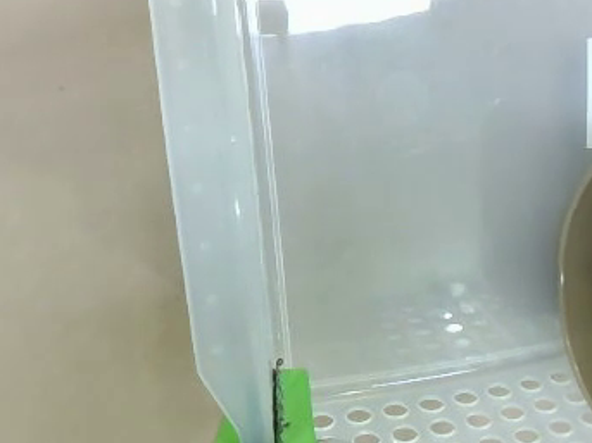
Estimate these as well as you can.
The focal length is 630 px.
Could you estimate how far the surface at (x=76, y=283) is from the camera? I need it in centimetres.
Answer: 20.4
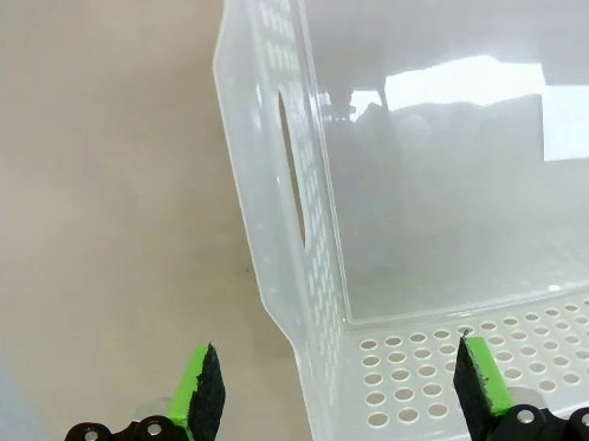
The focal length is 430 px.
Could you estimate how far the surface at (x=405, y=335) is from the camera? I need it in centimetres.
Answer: 19.4
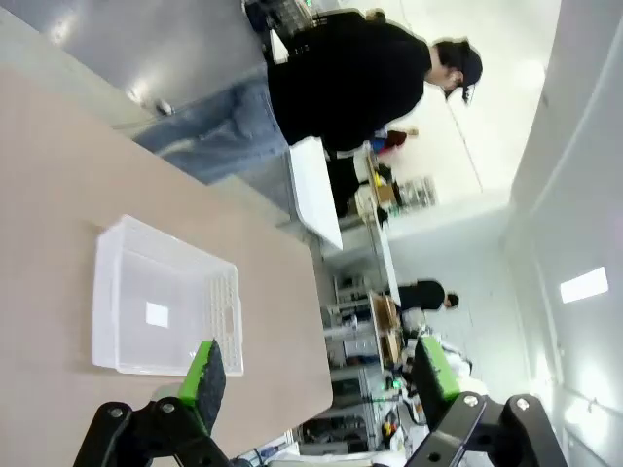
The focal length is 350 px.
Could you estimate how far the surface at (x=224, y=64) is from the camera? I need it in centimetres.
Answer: 287.5
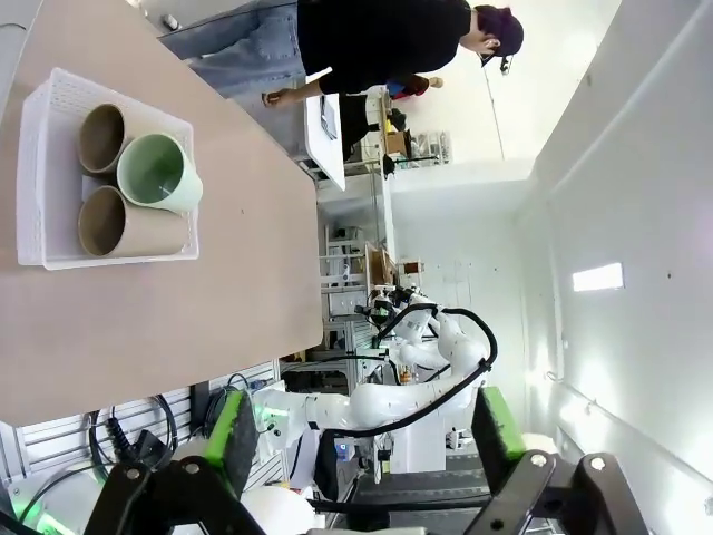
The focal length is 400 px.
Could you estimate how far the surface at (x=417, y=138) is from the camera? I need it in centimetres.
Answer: 474.9
